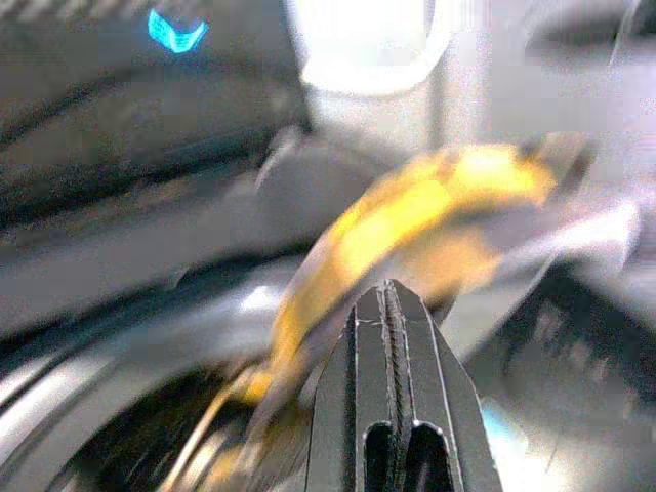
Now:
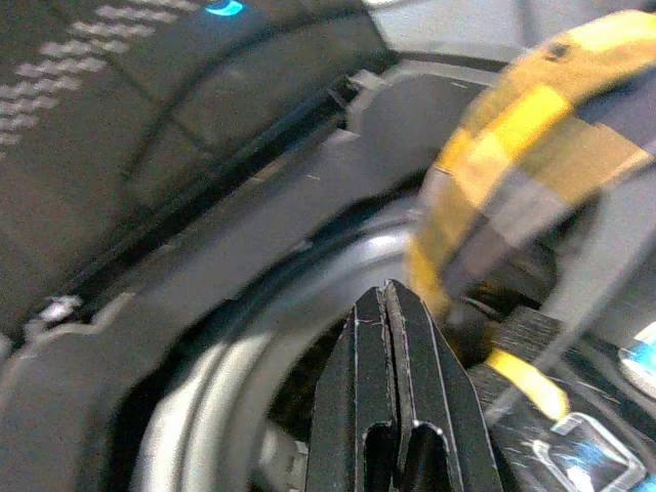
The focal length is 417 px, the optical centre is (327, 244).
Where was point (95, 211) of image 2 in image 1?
out of view
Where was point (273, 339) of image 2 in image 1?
[114, 370]
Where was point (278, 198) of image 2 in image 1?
[163, 220]
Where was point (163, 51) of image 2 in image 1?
[85, 39]
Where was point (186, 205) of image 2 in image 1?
[56, 199]
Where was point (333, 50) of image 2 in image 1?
[261, 102]
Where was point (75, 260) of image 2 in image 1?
out of view
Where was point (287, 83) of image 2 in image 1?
[207, 115]
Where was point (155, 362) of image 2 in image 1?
out of view
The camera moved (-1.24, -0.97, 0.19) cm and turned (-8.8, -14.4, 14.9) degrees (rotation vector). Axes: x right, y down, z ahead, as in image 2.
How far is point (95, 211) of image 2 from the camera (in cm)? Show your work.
In image 1: out of view, so can't triangulate
Depth ~ 35.5 cm
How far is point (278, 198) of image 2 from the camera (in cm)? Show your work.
In image 1: (163, 220)
Lens distortion: small
Corrected for the turn = (163, 220) rotated by (8.8, 14.4, -14.9) degrees = (264, 187)
Shift in x = 264 - 278 = -14 px
Pixels from centre = 264 - 327 = -63 px
Depth = (focal length * move right - pixels from centre * move ahead) / shift = (417 * (-1.24) - (-63) * 0.19) / (-14) = (-517.08 - (-11.97)) / (-14) = -505.11 / (-14) = 36.1 cm
